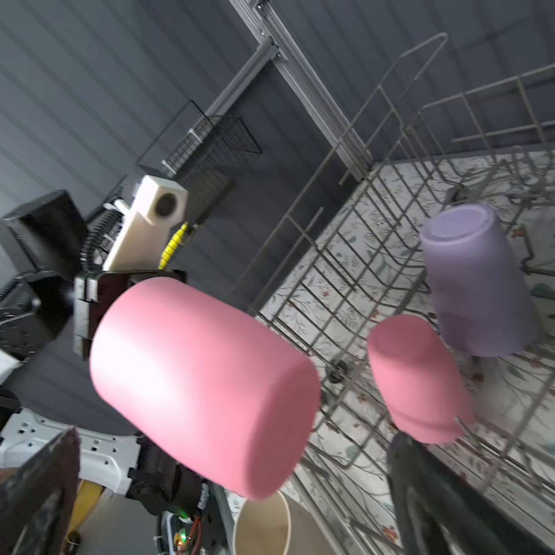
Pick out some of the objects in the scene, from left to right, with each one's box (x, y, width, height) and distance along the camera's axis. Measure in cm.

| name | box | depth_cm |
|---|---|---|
| black wire basket | [140, 101, 122, 123] | 71.1 |
| purple plastic cup | [420, 204, 120, 153] | 28.3 |

